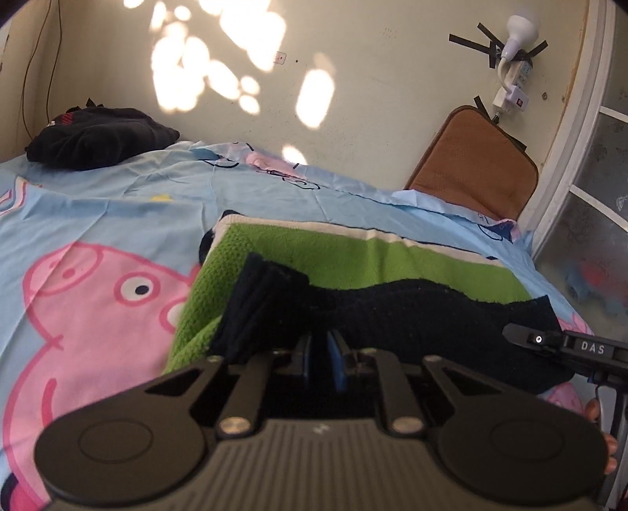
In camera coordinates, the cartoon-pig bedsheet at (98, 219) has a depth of 21.0 centimeters.
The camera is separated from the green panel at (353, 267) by 21.9 centimeters.
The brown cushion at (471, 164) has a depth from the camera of 57.1 centimeters.
